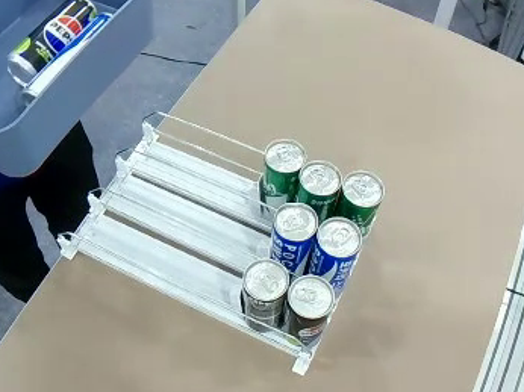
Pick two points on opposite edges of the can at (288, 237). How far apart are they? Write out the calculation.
Physical span ~ 4.7 cm
Edges: (273, 233), (313, 244)
Span in the image = sqrt((313 - 273)**2 + (244 - 233)**2) = 41 px
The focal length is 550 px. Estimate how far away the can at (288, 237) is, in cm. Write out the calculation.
Distance = focal length * physical span / span in the image = 550 * 4.7 / 41 = 63.0 cm
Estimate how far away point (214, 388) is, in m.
0.676
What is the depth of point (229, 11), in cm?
228.3
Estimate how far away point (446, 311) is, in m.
0.708
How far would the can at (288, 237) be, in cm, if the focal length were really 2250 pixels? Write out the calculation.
Distance = focal length * physical span / span in the image = 2250 * 4.7 / 41 = 257.9 cm
